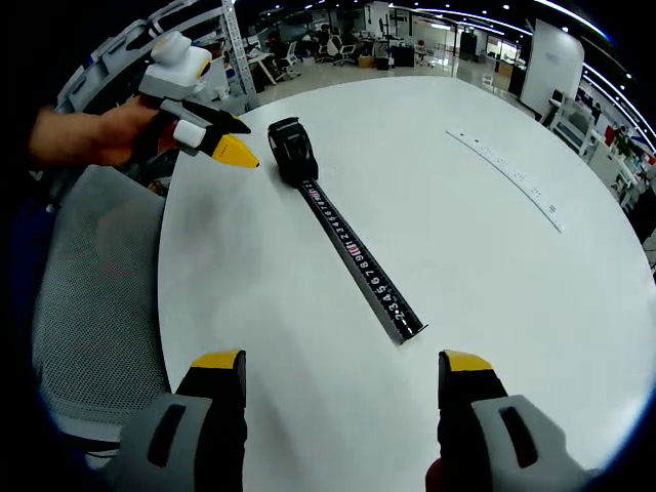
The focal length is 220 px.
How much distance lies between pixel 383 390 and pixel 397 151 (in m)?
0.33

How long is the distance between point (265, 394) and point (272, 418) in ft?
0.08

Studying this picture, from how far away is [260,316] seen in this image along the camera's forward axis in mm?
203

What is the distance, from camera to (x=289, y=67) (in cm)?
351.6

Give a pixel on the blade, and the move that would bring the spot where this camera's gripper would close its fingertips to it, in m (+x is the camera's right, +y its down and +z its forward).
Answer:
(359,257), offset (0.018, -0.056, 0.088)

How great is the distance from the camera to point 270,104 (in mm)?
528

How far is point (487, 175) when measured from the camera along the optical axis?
0.921 ft

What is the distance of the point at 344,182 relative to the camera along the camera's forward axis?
0.29 m

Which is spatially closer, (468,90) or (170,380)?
(170,380)

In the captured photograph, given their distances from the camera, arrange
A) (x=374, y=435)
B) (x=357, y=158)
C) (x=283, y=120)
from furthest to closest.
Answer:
(x=357, y=158), (x=283, y=120), (x=374, y=435)

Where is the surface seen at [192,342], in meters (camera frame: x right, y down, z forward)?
(-0.163, 0.103, 0.190)

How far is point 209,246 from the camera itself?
25.7 cm

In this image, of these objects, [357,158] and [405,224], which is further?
[357,158]

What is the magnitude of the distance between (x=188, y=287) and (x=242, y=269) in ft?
0.28

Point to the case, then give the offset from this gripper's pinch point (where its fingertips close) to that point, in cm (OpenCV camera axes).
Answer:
(292, 138), offset (-6.0, -20.5, 12.1)

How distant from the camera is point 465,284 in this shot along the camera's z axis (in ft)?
0.65

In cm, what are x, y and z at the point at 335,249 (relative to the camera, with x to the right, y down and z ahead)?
(-0.1, -0.2, 23.5)

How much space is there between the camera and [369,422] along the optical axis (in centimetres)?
14.2

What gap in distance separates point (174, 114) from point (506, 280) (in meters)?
0.40

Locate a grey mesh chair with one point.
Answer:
(83,309)
